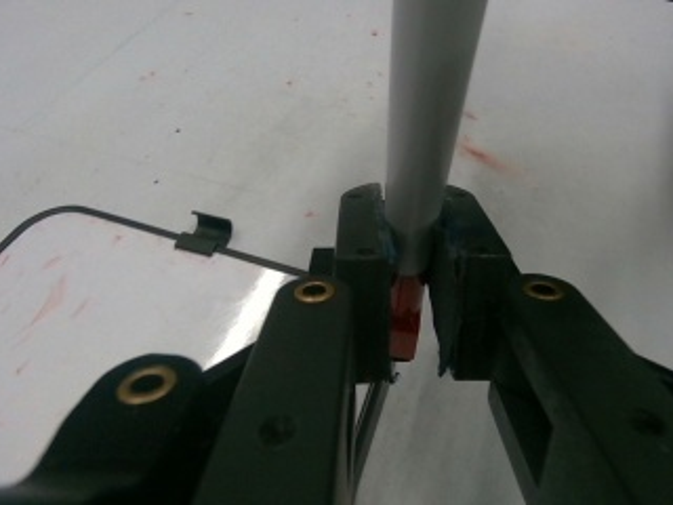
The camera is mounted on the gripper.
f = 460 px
Of the point at (600, 436) and the point at (150, 278), the more remote from the camera is the point at (150, 278).
The estimated depth of the point at (625, 76) from the camera is 26.8 cm.
The depth of the point at (402, 478) is 13.8 cm.
